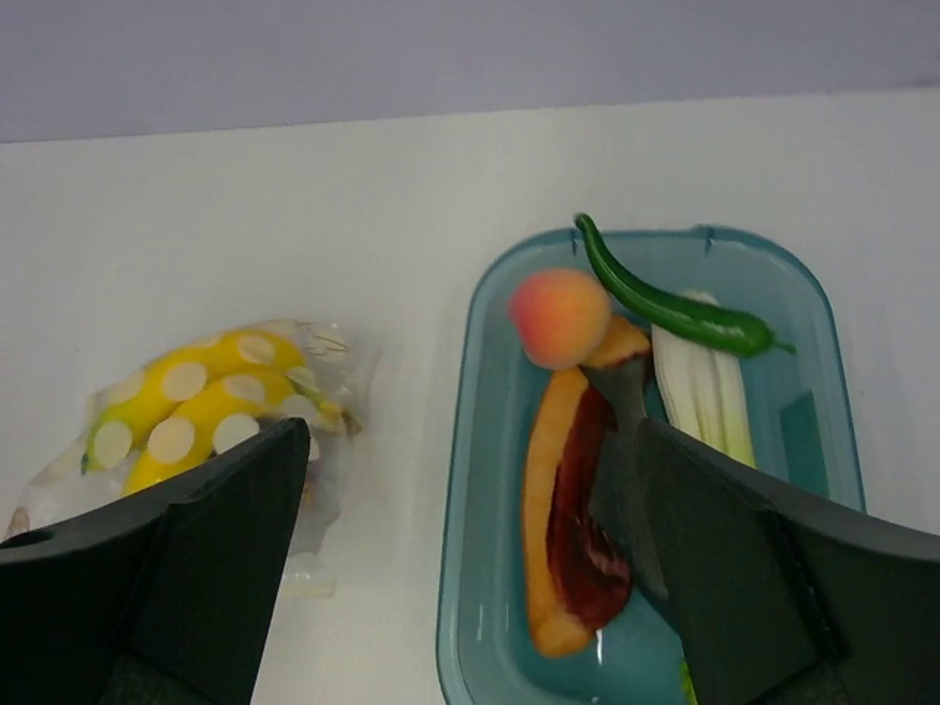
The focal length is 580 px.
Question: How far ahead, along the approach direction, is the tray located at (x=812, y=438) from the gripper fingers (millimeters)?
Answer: 118 mm.

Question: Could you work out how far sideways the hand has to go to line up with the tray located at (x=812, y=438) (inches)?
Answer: 8.7 in right.

